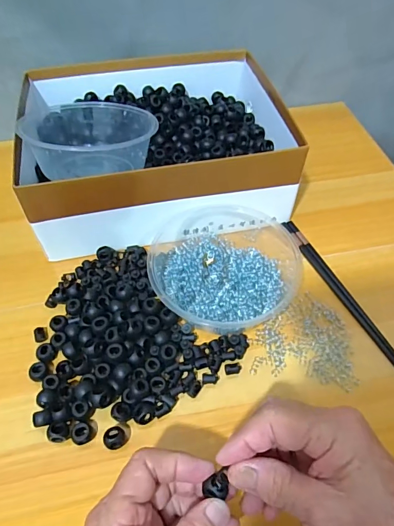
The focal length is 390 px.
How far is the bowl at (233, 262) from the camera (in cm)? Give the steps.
Opposite edges: (146, 269), (302, 269)
Actual span: about 16.2 cm
Apparent span = 302 - 146 = 156 px
Depth = focal length * actual span / apparent span = 390 * 16.2 / 156 = 40.5 cm
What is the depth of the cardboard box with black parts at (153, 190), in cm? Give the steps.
Opposite edges: (12, 188), (305, 138)
Actual span: about 36.9 cm
Apparent span = sqrt((305 - 12)^2 + (188 - 138)^2) = 297 px
Depth = focal length * actual span / apparent span = 390 * 36.9 / 297 = 48.5 cm
